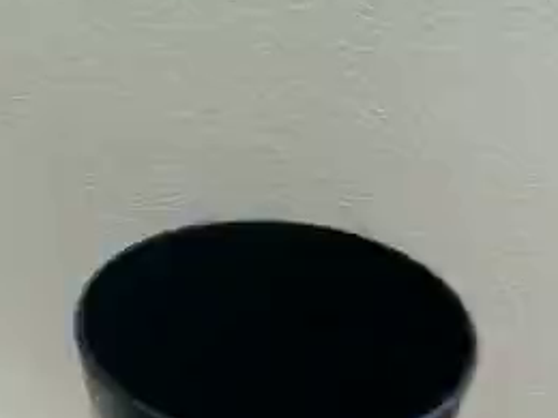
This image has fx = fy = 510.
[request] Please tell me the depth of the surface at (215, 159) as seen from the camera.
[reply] Approximately 16.4 cm.
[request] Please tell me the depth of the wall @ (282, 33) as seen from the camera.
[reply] Approximately 15.2 cm.
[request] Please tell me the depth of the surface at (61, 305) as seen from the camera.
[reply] Approximately 18.5 cm.
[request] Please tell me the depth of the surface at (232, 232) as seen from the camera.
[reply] Approximately 14.2 cm.
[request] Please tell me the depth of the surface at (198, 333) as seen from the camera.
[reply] Approximately 14.3 cm.
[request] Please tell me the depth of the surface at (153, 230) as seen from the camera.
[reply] Approximately 17.2 cm.
